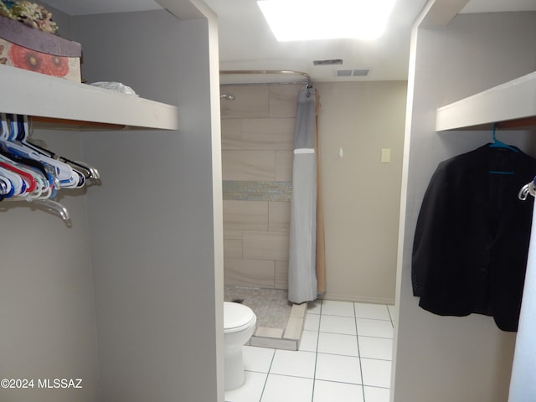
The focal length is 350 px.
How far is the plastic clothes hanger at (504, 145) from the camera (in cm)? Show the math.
Edge pixels: (495, 125), (491, 173)
Real span ≈ 19.5 cm
Apparent span = sqrt((495 - 491)^2 + (173 - 125)^2) = 48 px
Distance = focal length * real span / apparent span = 350 * 19.5 / 48 = 142.2 cm
